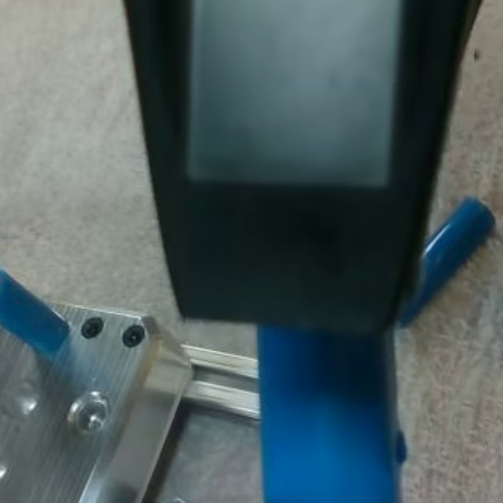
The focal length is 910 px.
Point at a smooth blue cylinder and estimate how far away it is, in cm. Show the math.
Location: (333, 449)
Opposite edges: (264, 493), (398, 489)
Size in pixels = √((398 - 264)² + (493 - 489)²) = 134 px
True size ≈ 1.5 cm
Distance from the camera = focal length · true size / size in pixels = 910 · 1.5 / 134 = 10.2 cm
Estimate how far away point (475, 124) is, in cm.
44.7
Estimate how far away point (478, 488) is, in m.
0.368
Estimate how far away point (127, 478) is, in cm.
38.0
